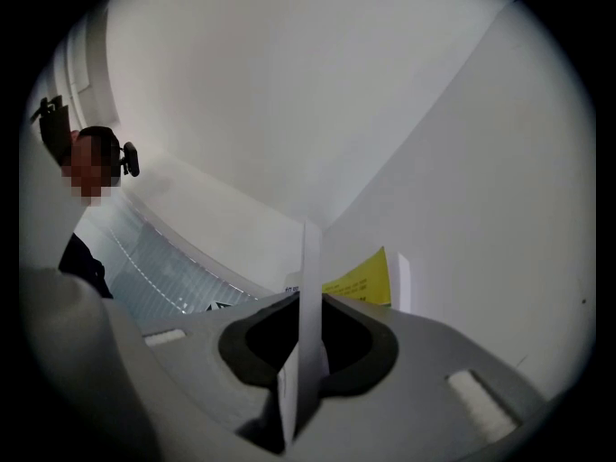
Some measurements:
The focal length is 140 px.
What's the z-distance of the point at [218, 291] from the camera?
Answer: 42.8cm.
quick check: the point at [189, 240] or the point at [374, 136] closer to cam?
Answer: The point at [374, 136].
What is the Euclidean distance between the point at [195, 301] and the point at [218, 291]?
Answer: 9.5cm.
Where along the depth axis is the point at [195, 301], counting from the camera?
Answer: 36.2cm.
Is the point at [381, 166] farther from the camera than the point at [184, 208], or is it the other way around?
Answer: The point at [184, 208].
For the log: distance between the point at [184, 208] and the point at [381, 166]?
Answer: 84.0cm.
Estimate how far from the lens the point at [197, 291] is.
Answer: 38.2cm.
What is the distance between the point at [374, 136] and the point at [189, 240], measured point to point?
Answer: 78.5cm.
